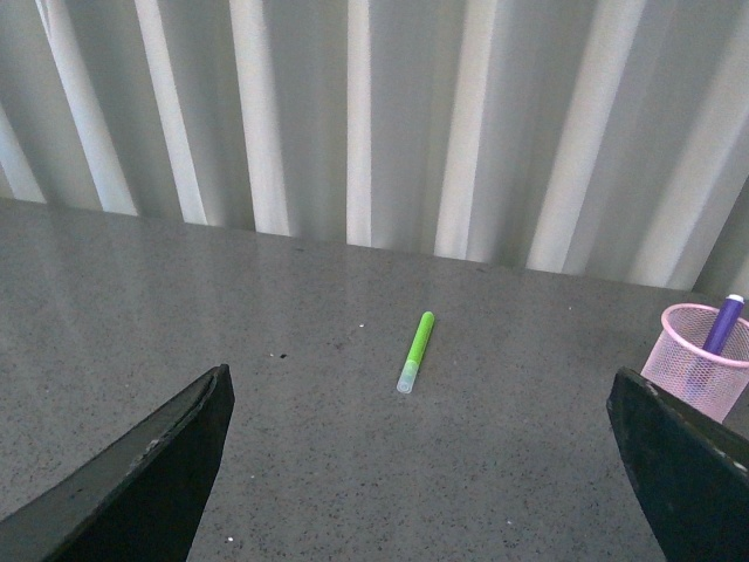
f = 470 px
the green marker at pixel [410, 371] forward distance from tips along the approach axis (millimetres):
304
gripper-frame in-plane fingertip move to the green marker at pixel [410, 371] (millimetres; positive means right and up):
[30, -252]
